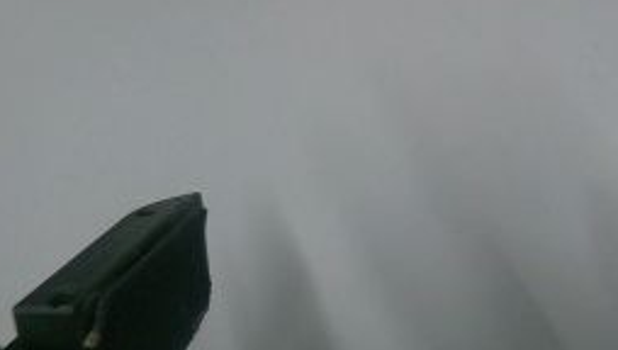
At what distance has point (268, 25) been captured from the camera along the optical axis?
18.0cm

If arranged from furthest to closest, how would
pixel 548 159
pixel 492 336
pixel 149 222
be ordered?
pixel 548 159 > pixel 492 336 > pixel 149 222

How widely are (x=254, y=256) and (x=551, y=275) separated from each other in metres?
0.07

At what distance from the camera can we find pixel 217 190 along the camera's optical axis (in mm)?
149

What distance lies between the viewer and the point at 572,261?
123 millimetres

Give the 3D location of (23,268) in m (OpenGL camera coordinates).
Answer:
(-0.073, -0.024, -0.145)

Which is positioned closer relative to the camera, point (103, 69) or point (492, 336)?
point (492, 336)

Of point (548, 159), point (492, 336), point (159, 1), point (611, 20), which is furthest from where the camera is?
point (159, 1)

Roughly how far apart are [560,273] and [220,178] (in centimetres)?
9.3

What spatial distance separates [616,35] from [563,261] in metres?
0.08

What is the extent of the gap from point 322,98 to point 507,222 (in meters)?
0.07

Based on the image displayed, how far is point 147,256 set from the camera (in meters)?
0.08

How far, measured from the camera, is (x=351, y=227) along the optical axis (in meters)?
0.14

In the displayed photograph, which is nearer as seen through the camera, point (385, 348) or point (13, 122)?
point (385, 348)

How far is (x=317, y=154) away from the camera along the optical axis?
0.15 m

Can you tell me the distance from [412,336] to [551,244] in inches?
1.67

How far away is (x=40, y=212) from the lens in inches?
6.05

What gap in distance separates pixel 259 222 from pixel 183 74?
6.0 cm

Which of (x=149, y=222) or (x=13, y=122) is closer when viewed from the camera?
(x=149, y=222)

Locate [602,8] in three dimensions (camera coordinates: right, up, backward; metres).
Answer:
(0.096, 0.055, -0.164)

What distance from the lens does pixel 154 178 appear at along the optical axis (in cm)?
15.4

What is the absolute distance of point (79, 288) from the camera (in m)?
0.07

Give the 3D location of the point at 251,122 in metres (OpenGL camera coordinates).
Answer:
(-0.016, 0.015, -0.160)
